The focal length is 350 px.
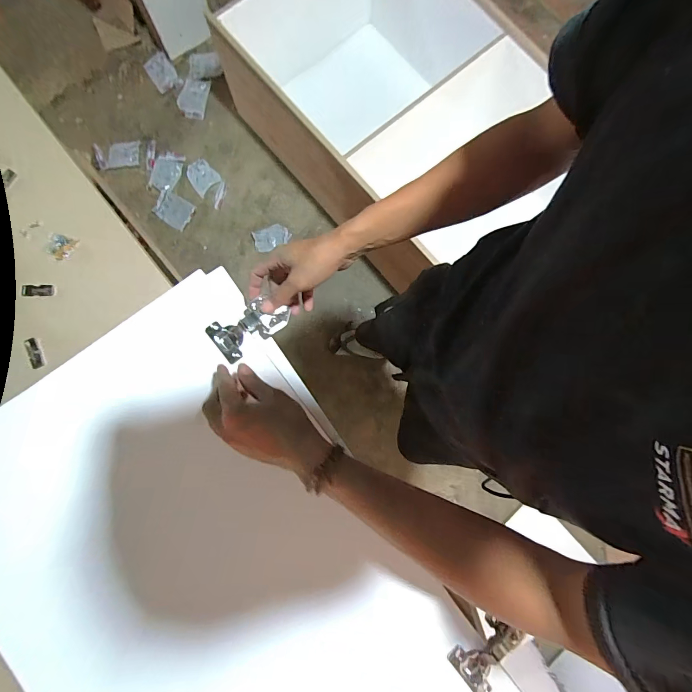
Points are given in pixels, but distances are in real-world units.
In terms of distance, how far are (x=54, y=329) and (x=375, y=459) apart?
1179 mm

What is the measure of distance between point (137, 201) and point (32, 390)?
136.5 cm

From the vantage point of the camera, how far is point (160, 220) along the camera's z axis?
157.2cm

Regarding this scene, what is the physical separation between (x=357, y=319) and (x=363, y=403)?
1.188 ft

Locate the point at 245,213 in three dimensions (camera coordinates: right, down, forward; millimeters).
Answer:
(-442, -583, 1534)

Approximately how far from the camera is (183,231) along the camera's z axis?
151.3cm

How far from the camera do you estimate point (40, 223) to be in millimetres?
536

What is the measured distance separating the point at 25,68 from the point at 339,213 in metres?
1.51

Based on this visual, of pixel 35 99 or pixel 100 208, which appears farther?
pixel 35 99

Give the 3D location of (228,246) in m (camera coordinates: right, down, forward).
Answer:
(-0.511, -0.432, 1.527)

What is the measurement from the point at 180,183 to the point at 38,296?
130.3 centimetres

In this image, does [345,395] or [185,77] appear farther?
[185,77]

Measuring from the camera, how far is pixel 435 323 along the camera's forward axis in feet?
1.45

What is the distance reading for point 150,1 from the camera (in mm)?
1582

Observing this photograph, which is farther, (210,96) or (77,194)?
(210,96)

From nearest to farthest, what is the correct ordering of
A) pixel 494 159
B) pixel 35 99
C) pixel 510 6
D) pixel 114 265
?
pixel 494 159 → pixel 114 265 → pixel 35 99 → pixel 510 6

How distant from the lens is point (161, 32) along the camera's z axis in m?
1.71

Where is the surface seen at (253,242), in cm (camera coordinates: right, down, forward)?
(-40.8, -45.7, 154.2)

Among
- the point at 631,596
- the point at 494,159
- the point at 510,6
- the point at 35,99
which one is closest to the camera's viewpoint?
the point at 631,596

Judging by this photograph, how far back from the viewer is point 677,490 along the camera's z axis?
0.623 feet

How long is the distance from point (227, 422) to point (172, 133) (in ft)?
5.66

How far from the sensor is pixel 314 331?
4.939ft

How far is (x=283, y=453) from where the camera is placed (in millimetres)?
343
